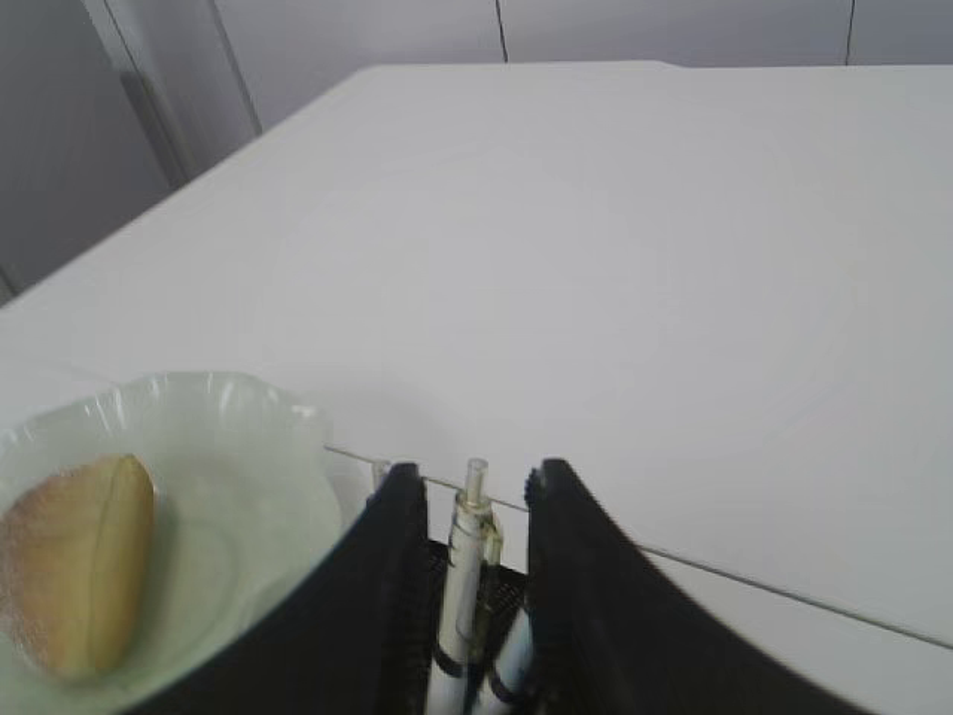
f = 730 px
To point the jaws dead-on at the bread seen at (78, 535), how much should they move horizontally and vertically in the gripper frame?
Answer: The alignment correction needed for the bread seen at (78, 535) in gripper coordinates is 17.4 centimeters left and 14.8 centimeters down.
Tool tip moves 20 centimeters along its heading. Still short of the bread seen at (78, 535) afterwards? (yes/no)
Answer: no
